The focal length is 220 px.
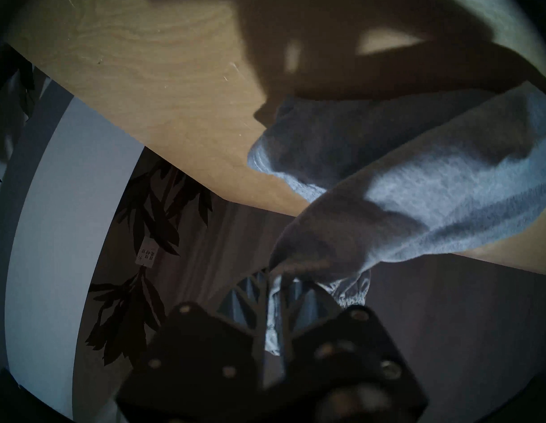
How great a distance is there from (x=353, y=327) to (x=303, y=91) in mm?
126

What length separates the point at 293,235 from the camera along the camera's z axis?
11.3cm

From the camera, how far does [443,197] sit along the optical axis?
0.090m

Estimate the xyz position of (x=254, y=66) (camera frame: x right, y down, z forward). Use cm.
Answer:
(-1.1, -8.5, 12.0)

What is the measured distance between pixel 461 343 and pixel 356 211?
3.298ft

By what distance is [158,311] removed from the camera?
0.952 metres

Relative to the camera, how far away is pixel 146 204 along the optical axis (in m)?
0.909

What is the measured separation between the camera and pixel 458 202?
0.090 meters

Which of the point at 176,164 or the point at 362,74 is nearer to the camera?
the point at 362,74

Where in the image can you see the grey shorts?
[423, 188]

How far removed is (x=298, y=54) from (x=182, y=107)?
0.422ft

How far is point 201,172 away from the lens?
1.230 ft

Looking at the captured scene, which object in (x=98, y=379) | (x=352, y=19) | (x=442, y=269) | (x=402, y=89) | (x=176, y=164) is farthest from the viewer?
(x=98, y=379)

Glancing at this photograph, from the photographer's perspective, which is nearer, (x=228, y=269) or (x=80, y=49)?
(x=80, y=49)

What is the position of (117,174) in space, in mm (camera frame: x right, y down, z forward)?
(-372, -89, 484)

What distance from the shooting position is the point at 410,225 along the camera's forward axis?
0.101 meters

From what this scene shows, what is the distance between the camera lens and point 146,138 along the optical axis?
0.294 meters

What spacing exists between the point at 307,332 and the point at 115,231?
1028 millimetres
